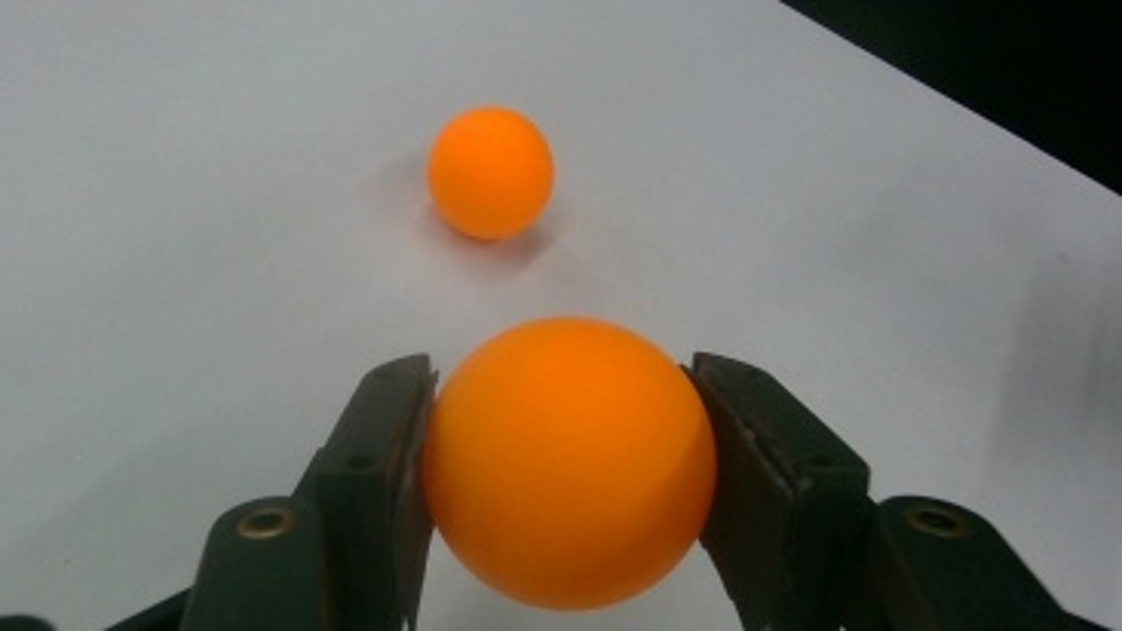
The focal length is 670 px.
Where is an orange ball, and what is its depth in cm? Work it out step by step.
Pixel: (488, 160)
Edge pixels: (492, 108), (492, 240)
Span in the image = 240 - 108 = 132 px
Actual span ≈ 3.9 cm
Distance = focal length · actual span / span in the image = 670 · 3.9 / 132 = 19.8 cm
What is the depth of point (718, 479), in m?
0.080
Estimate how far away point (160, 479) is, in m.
0.156
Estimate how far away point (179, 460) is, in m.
0.160
